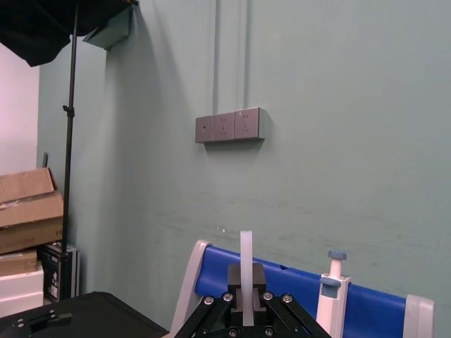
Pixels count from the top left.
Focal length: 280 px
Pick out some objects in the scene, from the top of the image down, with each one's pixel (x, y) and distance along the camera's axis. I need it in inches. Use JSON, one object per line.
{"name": "black umbrella", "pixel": [36, 31], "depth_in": 40.8}
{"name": "black light stand", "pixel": [69, 109], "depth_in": 41.6}
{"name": "purple wall socket", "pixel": [246, 121], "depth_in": 31.9}
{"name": "purple wall socket", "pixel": [204, 124], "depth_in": 36.4}
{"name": "purple wall socket", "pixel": [223, 124], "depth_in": 34.2}
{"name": "brown cardboard box", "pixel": [31, 210], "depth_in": 61.7}
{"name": "black case", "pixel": [49, 255], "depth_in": 62.7}
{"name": "brown cardboard box", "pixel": [13, 263], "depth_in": 58.1}
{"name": "white box", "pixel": [14, 286], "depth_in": 56.5}
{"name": "white box", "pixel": [10, 305], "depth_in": 56.0}

